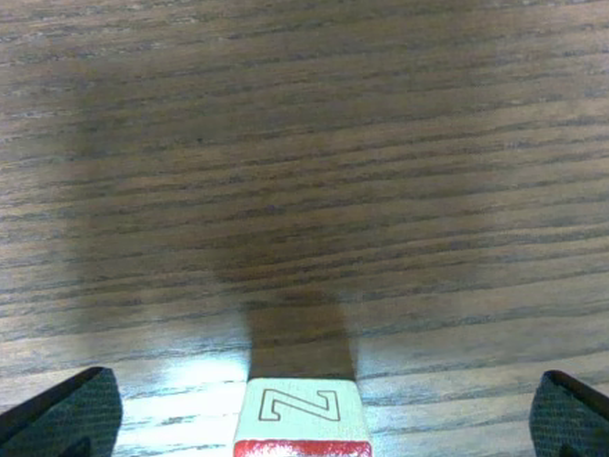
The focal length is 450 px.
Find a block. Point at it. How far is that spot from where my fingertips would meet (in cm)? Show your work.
Where the fingertips would meet: pixel (317, 391), depth: about 9.5 cm
Block: pixel (301, 434), depth: about 9.6 cm
Forward = object depth - fingertip depth = 9.6 - 9.5 = 0.1 cm
Right of the fingertips: about -0.3 cm
Down from the fingertips: about 0.9 cm
Distance = sqrt(forward^2 + right^2 + down^2) = sqrt(0.1^2 + (-0.3)^2 + 0.9^2) = 1.0 cm
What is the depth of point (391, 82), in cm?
12.0
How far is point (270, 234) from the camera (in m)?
0.121
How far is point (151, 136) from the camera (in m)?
0.117
